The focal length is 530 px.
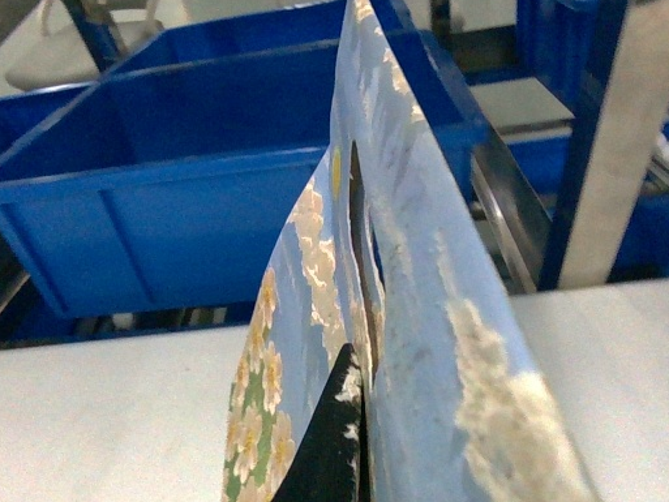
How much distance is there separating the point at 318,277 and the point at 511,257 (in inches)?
17.29

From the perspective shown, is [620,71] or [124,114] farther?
[124,114]

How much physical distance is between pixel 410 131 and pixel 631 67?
28.2cm

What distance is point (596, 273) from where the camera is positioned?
0.427m

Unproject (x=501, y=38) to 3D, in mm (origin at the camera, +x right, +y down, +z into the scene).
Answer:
(301, -386, 954)

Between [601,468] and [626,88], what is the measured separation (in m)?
0.236

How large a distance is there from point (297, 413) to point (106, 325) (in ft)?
1.547

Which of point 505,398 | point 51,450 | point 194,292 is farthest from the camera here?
point 194,292

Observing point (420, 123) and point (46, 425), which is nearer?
point (420, 123)

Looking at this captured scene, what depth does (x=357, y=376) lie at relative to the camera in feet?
0.292

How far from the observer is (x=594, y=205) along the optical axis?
373mm

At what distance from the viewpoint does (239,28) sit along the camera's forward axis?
1007mm

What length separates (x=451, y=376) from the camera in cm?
6.8

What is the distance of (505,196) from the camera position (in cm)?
58.5

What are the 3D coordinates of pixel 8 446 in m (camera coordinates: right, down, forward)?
(-0.263, 0.158, 0.412)

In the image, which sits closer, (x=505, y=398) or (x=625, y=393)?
(x=505, y=398)

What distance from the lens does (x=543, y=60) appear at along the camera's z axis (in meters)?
0.807

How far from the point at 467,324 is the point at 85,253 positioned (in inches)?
19.25

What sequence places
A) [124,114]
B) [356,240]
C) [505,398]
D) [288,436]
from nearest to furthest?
1. [505,398]
2. [356,240]
3. [288,436]
4. [124,114]

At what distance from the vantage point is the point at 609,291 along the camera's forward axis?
0.427 meters

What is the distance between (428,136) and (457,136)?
0.358 meters

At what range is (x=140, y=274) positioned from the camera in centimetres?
50.5

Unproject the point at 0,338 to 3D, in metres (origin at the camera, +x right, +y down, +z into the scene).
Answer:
(-0.381, 0.100, 0.583)
